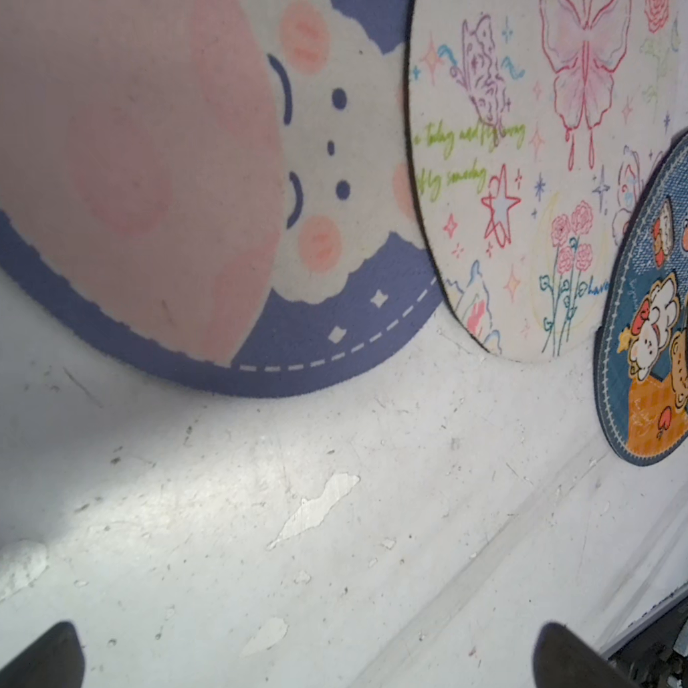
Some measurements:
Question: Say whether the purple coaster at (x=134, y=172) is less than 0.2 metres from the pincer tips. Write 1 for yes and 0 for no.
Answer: 1

